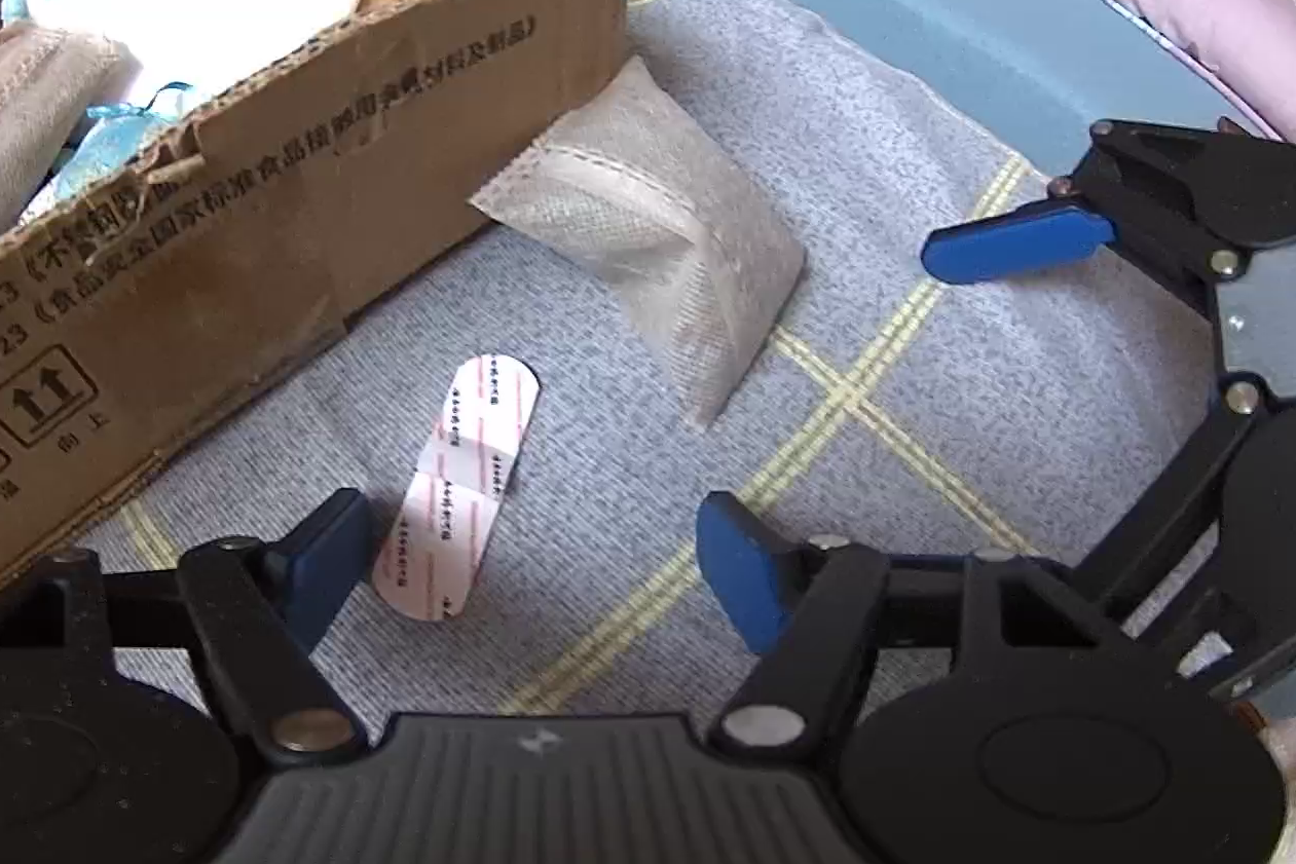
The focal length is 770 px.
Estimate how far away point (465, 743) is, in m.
0.056
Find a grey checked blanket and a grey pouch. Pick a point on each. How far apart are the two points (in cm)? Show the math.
Grey checked blanket: at (903, 414), depth ~ 18.2 cm
Grey pouch: at (624, 187), depth ~ 16.8 cm
Offset in the image plane ~ 9.3 cm
Depth offset = 18.2 - 16.8 = 1.4 cm
Straight-line distance = sqrt(offset in the image plane**2 + depth offset**2) = sqrt(9.3**2 + 1.4**2) = 9.4 cm
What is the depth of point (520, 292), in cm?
19.9
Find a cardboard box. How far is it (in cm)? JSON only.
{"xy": [504, 15], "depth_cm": 15.1}
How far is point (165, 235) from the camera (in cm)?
12.5
